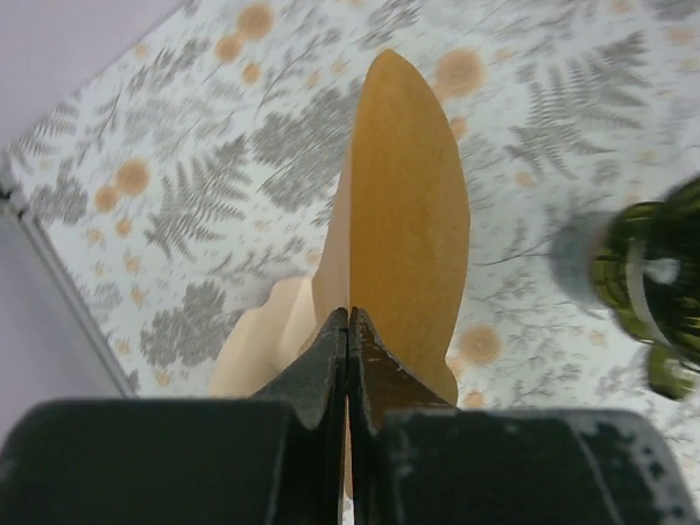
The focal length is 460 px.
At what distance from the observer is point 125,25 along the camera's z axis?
0.48 meters

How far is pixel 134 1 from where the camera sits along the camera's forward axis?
18.08 inches

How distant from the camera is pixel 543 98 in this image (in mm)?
425

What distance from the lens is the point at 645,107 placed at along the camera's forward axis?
40.8cm

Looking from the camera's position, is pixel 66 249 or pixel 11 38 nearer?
pixel 11 38

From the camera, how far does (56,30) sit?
1.441 ft

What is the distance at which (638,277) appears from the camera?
22.3cm

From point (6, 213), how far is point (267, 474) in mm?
687

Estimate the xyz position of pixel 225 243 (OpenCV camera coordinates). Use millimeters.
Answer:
(-132, -20, 486)

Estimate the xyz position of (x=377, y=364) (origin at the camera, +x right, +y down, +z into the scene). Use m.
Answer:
(0.006, 0.022, 0.096)

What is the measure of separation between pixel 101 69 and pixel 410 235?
1.681ft

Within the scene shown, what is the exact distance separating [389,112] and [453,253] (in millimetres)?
53

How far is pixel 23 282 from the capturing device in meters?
0.55

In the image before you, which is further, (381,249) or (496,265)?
(496,265)

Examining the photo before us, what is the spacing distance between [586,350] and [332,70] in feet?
1.21

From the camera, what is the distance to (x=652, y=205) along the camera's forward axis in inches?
9.12

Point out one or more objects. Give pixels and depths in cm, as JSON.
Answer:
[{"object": "coffee filter", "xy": [400, 212], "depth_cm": 14.8}]

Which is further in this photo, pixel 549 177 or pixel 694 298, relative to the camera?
pixel 549 177
